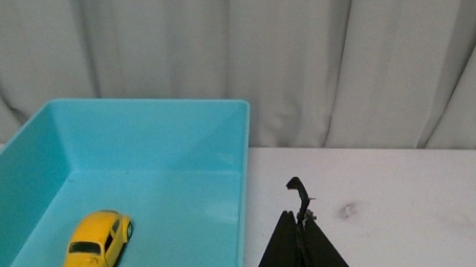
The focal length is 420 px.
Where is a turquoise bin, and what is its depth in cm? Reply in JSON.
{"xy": [229, 183], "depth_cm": 51.9}
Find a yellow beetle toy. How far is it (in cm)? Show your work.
Position in the image: (91, 258)
Opposite edges: (67, 247), (115, 266)
Apparent span = sqrt((115 - 67)**2 + (266 - 247)**2) = 52 px
Real span ~ 4.6 cm
Depth = focal length * real span / apparent span = 420 * 4.6 / 52 = 37.2 cm
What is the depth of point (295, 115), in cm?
55.9
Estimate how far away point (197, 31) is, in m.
0.488
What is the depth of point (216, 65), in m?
0.514
